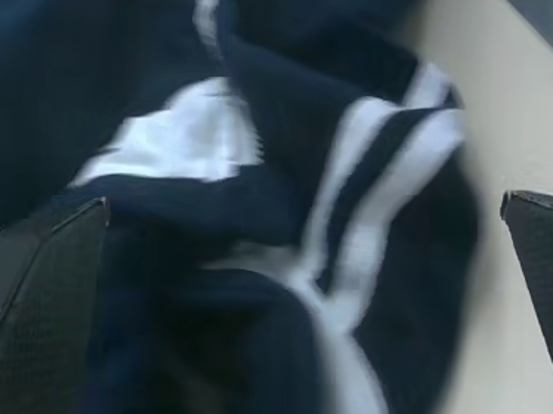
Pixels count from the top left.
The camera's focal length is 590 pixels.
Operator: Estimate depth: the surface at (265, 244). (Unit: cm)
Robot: 17.1 centimetres
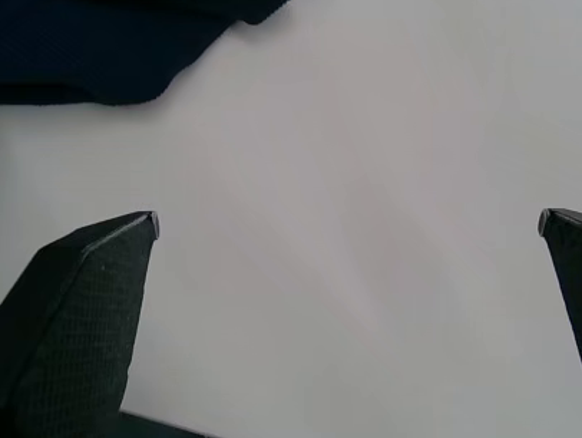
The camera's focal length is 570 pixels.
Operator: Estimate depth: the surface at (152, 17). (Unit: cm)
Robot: 19.1 centimetres
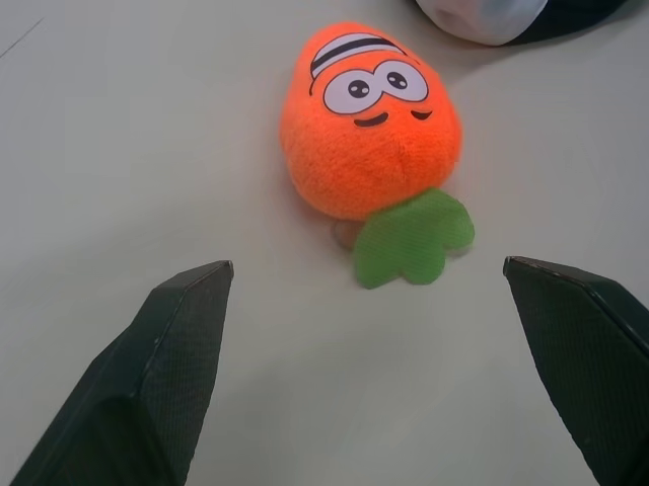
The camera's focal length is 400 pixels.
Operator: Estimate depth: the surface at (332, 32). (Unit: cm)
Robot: 17.6 centimetres
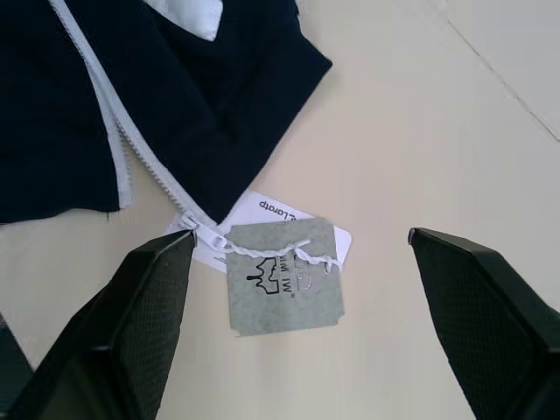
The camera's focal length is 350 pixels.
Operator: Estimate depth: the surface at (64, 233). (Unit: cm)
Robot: 20.9 centimetres
